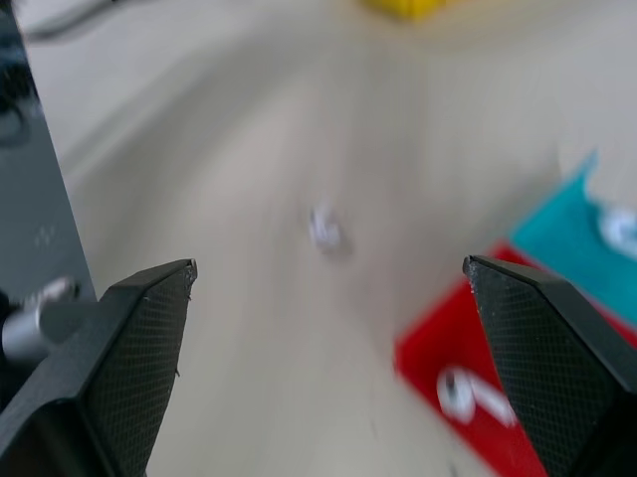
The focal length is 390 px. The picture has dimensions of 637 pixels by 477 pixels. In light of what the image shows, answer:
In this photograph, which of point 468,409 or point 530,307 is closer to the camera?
point 530,307

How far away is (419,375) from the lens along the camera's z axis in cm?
18.2

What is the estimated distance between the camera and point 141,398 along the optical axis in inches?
2.74

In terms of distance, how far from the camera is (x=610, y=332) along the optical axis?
6.3 centimetres

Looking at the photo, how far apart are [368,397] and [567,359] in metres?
0.139

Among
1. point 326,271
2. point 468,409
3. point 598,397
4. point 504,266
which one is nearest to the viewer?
point 598,397

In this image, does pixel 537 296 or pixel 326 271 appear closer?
pixel 537 296

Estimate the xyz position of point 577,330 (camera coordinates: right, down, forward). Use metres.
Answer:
(0.043, 0.015, 0.063)

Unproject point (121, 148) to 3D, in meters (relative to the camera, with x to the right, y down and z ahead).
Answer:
(-0.167, -0.077, 0.339)

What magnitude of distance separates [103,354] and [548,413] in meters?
0.076

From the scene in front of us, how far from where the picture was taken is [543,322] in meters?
0.071

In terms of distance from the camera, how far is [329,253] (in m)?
0.239

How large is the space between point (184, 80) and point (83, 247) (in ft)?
0.602

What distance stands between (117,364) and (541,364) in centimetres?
7.4

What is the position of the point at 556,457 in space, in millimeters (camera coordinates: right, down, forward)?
(42, 38, 68)

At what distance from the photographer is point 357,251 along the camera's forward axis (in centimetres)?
23.5

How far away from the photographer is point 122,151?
336 millimetres

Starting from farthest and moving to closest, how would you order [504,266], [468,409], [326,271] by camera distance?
[326,271] > [468,409] > [504,266]

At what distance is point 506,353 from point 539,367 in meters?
0.012

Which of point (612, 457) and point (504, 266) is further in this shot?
point (504, 266)

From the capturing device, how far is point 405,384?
0.189m

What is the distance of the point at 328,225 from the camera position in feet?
0.820

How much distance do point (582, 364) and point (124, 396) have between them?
74 mm
